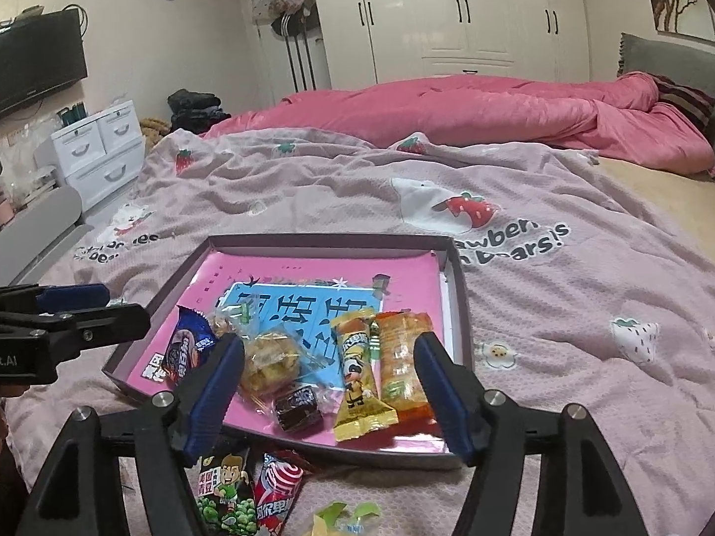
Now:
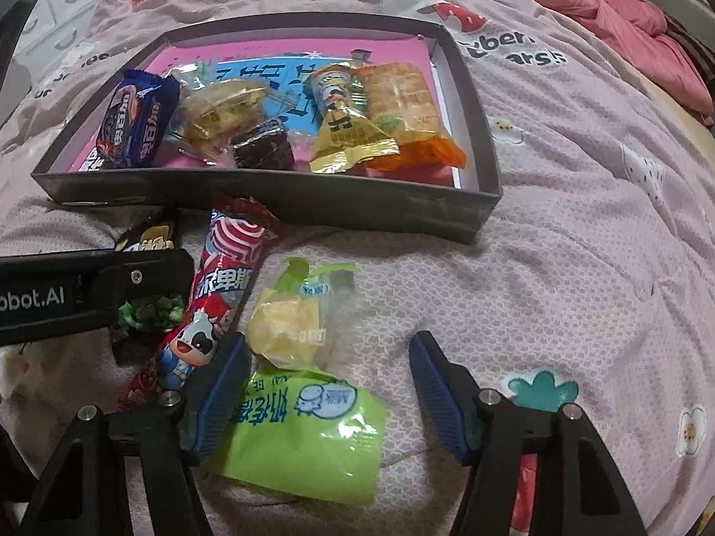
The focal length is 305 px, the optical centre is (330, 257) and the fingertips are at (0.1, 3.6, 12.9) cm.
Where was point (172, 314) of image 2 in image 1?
[248, 526]
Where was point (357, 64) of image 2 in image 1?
[376, 301]
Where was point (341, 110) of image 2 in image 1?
[356, 390]
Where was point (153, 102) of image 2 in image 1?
[211, 355]
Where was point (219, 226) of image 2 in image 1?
[271, 470]
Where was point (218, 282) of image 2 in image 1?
[274, 509]
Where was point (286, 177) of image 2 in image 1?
[316, 448]
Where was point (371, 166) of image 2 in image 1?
[378, 430]
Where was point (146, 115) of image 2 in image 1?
[205, 364]
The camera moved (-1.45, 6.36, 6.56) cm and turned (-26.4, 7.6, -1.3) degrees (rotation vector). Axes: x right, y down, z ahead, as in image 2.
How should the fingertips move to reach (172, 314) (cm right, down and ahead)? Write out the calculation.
In image 1: (248, 526)
Lens distortion: too large to triangulate
Depth by eye ≈ 11.0 cm
Right of the camera ≈ -6.4 cm
Down from the camera ≈ 2.3 cm
Offset = (right, down, depth) - fingertips = (-6.4, 2.3, 11.0) - (0.1, 3.6, 12.9) = (-6.5, -1.3, -1.9) cm
Would the fingertips close on that exact spot? no
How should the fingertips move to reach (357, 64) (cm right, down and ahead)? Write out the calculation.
In image 1: (376, 301)
Lens distortion: too large to triangulate
Depth by eye ≈ 21.5 cm
Right of the camera ≈ 2.2 cm
Down from the camera ≈ -16.0 cm
Offset = (right, down, depth) - fingertips = (2.2, -16.0, 21.5) - (0.1, 3.6, 12.9) = (2.1, -19.6, 8.6) cm
Would the fingertips close on that exact spot? no
